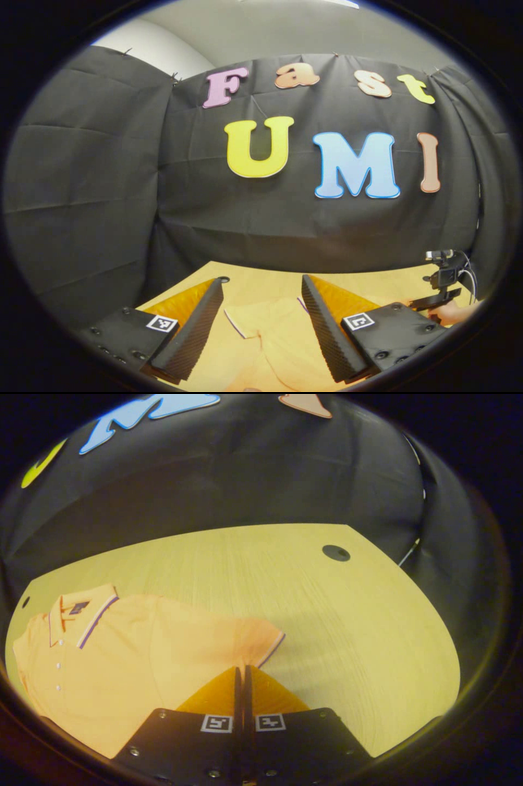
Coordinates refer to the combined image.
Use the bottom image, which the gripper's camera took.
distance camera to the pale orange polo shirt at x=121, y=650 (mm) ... 139
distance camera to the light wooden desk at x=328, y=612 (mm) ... 183
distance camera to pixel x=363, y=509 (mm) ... 385
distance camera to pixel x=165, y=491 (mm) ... 268
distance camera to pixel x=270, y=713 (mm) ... 72
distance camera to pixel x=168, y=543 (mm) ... 292
